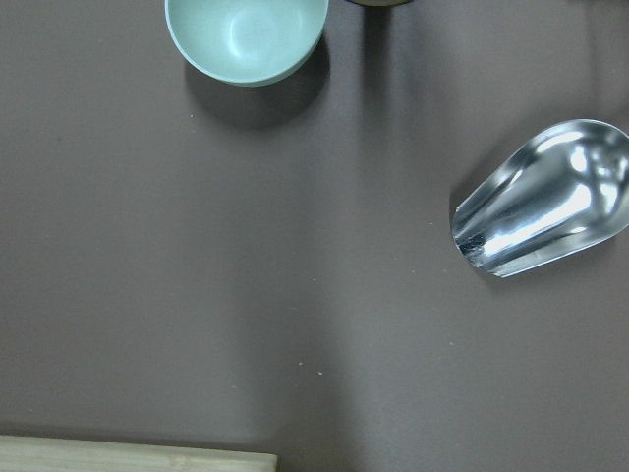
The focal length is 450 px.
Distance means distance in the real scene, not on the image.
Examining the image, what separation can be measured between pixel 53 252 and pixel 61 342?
86 mm

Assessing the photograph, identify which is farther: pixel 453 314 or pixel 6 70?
pixel 6 70

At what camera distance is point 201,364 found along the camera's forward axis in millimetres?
418

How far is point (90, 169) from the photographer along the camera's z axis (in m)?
0.432

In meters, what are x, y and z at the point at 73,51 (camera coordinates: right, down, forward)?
(-0.233, -0.176, 0.436)

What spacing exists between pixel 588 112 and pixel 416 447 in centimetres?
32.8

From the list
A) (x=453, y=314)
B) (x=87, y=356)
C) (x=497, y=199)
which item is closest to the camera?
(x=497, y=199)

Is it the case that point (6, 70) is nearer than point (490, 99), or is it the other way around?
point (490, 99)

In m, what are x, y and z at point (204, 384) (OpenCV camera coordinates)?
(-0.102, 0.138, 0.417)

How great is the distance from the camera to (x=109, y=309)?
1.401 ft

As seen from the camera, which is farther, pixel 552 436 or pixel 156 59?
pixel 156 59

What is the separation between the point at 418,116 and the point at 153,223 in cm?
26.2

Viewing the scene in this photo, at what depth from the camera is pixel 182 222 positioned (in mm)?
423

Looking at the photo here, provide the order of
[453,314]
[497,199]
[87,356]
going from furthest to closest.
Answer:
1. [87,356]
2. [453,314]
3. [497,199]

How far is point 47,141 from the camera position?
43.6 centimetres

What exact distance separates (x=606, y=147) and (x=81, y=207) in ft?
1.508

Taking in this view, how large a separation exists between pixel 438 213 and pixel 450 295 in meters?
0.073

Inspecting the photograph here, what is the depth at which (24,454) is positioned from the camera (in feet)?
1.347

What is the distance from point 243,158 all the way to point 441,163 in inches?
7.07

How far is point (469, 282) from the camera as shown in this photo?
0.398 m

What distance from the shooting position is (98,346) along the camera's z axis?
0.427 m

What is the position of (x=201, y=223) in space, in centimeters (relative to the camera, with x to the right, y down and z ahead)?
(-10.5, -1.0, 42.1)

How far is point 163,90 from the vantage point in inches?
16.83
